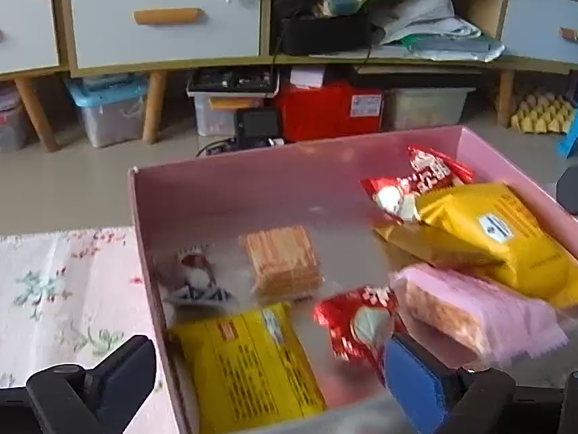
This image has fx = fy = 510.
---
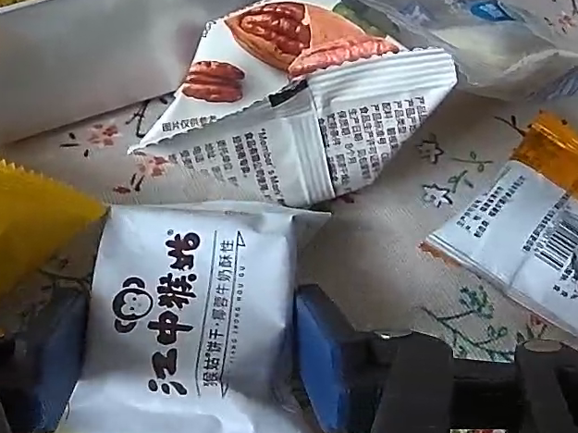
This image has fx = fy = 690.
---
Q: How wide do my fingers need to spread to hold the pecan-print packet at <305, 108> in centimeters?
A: 5.5 cm.
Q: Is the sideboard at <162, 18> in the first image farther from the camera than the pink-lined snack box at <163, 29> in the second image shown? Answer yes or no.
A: Yes.
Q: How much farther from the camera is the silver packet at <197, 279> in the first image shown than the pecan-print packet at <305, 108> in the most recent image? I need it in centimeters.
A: 9.4 cm.
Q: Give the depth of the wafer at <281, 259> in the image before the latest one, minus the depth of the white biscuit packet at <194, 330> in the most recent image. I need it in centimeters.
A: 13.5 cm.
